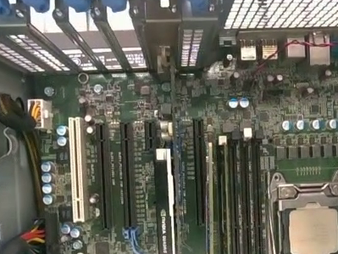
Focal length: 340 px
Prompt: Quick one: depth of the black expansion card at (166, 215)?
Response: about 21.7 cm

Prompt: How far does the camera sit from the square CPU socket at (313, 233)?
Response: about 27.3 cm

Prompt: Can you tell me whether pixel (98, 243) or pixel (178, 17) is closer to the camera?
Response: pixel (178, 17)

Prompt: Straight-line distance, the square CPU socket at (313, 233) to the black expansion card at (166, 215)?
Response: about 14.2 cm

